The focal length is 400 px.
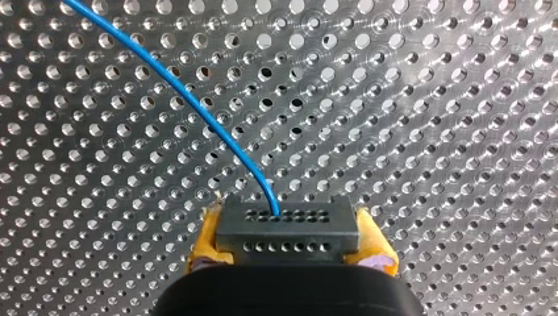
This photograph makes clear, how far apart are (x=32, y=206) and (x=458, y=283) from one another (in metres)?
0.34

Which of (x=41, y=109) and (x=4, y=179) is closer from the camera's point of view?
(x=41, y=109)

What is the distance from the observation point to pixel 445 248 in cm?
30.4

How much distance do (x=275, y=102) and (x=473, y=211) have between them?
16.4 centimetres

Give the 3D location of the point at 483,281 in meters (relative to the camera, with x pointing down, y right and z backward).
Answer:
(0.089, 0.161, -0.316)

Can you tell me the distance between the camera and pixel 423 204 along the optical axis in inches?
11.39

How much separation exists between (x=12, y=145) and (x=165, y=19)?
152 mm

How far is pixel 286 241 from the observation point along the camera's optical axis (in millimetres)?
115

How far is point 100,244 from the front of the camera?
0.33 metres

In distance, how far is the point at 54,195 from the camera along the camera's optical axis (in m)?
0.31

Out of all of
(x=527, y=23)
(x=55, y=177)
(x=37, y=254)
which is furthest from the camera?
(x=37, y=254)

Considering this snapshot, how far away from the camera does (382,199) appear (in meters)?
0.29

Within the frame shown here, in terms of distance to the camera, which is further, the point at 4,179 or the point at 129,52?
the point at 4,179

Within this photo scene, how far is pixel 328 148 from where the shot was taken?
0.27 metres

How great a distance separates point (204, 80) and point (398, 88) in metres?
0.12

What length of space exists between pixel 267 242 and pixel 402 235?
214mm

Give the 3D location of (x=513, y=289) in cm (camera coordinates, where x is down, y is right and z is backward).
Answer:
(9.6, 18.6, -31.7)

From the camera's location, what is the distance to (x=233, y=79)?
25.8cm

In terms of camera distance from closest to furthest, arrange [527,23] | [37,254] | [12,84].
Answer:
[527,23], [12,84], [37,254]

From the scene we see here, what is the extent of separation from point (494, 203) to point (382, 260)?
21.0 cm

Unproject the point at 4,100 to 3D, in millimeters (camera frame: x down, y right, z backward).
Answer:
(-47, -192, -276)

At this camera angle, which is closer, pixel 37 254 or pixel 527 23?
pixel 527 23

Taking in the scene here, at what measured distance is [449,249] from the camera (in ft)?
1.00
